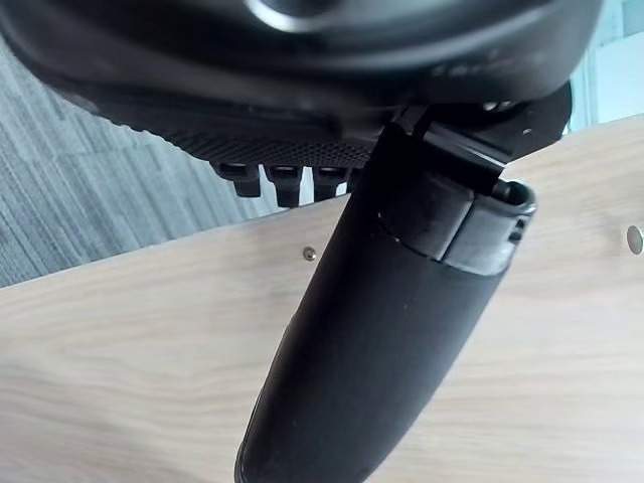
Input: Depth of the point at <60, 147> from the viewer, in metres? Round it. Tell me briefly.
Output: The distance from the camera to the point at <60, 147> is 0.63 m.
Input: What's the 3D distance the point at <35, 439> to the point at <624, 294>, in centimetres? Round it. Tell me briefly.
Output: The Euclidean distance from the point at <35, 439> to the point at <624, 294> measures 52 cm.
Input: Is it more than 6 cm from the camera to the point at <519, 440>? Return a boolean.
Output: true
